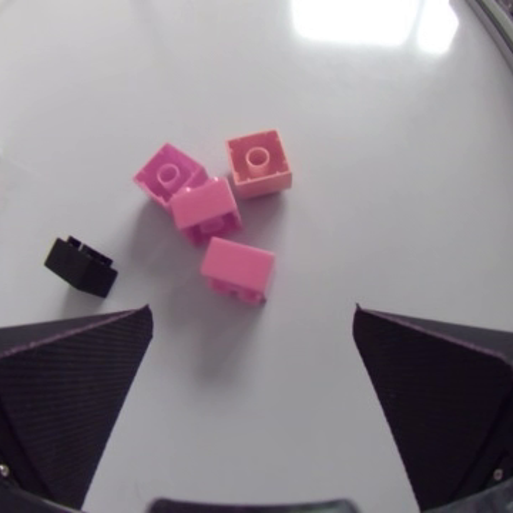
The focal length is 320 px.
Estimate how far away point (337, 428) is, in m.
0.147
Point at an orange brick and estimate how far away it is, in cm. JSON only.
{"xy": [258, 161], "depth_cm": 18.4}
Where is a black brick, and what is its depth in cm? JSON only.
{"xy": [80, 265], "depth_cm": 15.7}
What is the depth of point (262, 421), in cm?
15.2
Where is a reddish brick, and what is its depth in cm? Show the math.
Position in the image: (237, 267)
Opposite edges: (202, 260), (271, 279)
Size in the image = √((271 − 202)² + (279 − 260)²) = 72 px
Actual size ≈ 3.3 cm
Distance from the camera = focal length × actual size / size in the image = 320 × 3.3 / 72 = 14.7 cm
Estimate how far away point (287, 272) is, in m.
0.177
